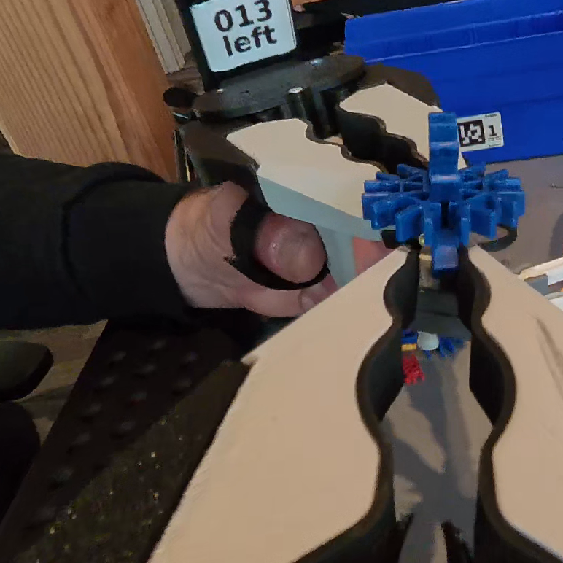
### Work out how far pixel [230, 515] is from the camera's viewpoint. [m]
approximately 0.073 m

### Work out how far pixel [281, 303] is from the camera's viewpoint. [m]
approximately 0.303 m

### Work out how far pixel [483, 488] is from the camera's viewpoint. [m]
approximately 0.069 m

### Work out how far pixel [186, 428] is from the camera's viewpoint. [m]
approximately 0.088 m

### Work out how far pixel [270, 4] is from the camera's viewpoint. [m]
approximately 0.258 m

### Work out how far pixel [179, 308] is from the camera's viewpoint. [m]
approximately 0.373 m

